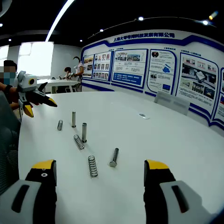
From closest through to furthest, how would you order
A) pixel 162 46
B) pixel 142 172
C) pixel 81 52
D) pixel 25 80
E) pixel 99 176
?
pixel 99 176
pixel 142 172
pixel 25 80
pixel 162 46
pixel 81 52

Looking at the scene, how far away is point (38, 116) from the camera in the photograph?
1.144 feet

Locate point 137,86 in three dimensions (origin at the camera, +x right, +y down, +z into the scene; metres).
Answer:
(0.670, -0.659, 2.449)

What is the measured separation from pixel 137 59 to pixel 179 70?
45.53 inches

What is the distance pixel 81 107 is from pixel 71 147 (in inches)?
12.77

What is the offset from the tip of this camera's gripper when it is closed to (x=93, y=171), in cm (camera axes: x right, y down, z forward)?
(-2.6, 5.7, 5.3)

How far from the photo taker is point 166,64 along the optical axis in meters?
1.762

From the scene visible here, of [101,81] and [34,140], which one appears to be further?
[101,81]

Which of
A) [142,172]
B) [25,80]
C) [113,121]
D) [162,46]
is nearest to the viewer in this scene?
[142,172]

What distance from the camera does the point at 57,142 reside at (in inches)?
9.30

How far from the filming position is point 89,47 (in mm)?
3686

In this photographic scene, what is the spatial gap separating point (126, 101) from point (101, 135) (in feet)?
1.890

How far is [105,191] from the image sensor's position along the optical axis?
13.6 centimetres

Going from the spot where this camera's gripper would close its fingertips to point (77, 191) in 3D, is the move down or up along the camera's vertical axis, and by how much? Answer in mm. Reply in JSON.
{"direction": "down", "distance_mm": 76}

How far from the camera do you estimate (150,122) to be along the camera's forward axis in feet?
1.601

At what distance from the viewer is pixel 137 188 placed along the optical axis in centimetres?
14.8

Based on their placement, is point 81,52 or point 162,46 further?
point 81,52

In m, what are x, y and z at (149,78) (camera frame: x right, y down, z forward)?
(0.906, -0.809, 2.157)

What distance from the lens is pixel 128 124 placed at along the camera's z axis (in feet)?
1.381

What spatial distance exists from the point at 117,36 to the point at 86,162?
3539 millimetres

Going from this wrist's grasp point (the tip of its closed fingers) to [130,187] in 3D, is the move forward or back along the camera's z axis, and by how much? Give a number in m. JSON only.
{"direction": "forward", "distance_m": 0.027}

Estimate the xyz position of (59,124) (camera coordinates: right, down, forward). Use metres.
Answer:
(-0.184, 0.042, 0.312)

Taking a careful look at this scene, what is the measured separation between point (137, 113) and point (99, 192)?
50.0 cm

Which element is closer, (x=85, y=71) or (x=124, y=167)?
(x=124, y=167)

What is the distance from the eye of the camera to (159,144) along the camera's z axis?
310 millimetres

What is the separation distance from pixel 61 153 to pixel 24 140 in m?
0.135

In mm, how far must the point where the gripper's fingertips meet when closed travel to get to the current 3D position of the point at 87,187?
81
